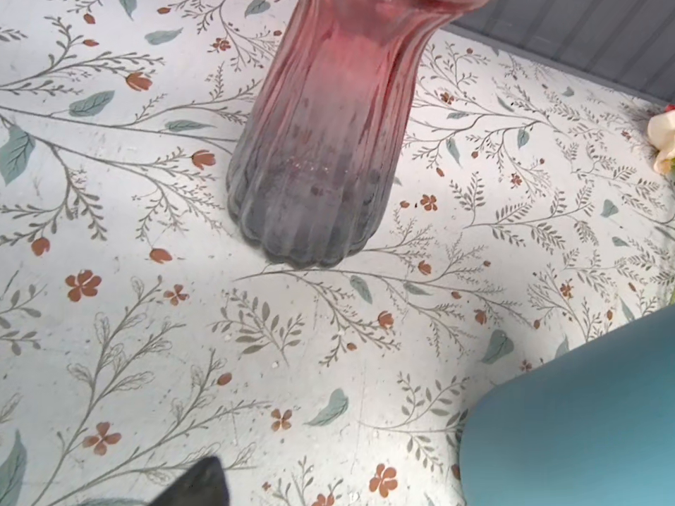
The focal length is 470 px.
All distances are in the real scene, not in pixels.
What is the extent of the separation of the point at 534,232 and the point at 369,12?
292 mm

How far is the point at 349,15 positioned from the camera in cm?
18.8

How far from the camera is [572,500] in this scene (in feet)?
0.677

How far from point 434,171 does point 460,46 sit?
0.617ft

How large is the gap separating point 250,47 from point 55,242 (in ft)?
0.679

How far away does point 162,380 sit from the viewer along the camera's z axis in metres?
0.292

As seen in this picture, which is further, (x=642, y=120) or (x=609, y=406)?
(x=642, y=120)

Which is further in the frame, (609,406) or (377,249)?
(377,249)

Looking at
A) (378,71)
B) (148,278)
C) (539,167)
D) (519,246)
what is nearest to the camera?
(378,71)

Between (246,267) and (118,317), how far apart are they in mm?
70

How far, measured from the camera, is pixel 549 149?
0.466m

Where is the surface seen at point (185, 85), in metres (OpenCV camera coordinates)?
(-0.108, -0.119, 0.387)

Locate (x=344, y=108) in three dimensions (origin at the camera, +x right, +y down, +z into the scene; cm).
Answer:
(0.5, -6.6, 23.2)

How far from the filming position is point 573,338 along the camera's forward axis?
36.5cm

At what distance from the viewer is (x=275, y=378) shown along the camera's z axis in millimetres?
303

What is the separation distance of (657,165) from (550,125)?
0.513 feet

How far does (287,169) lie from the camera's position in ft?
0.868

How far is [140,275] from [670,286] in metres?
0.456

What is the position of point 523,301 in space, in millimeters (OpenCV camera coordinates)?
(152, 38, 369)

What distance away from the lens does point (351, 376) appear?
1.027 feet

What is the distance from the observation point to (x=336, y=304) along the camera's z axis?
0.333 metres

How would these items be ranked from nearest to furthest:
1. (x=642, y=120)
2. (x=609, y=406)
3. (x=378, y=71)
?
(x=609, y=406), (x=378, y=71), (x=642, y=120)

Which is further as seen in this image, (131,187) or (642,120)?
(642,120)
